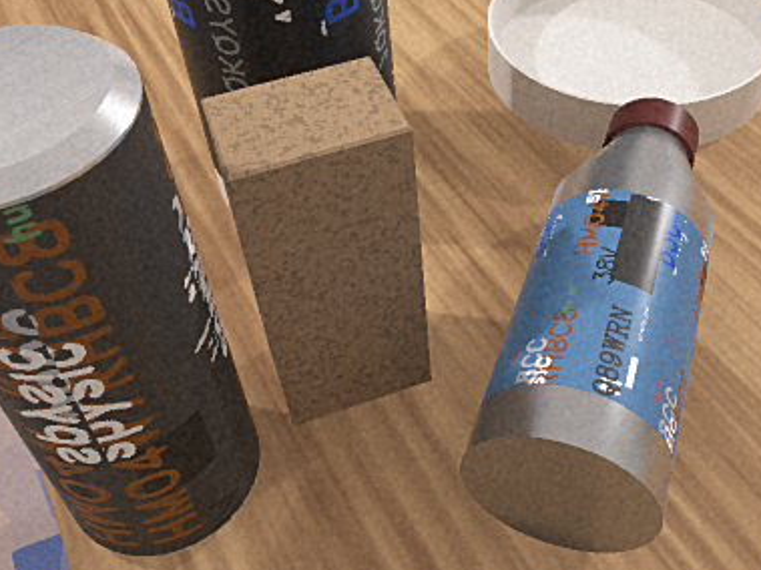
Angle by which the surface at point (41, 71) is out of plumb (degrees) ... 90
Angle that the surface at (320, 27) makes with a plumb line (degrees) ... 0
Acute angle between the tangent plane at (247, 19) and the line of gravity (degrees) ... 0
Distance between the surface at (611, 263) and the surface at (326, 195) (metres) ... 0.079
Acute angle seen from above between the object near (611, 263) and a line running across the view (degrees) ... 69
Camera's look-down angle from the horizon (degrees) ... 49
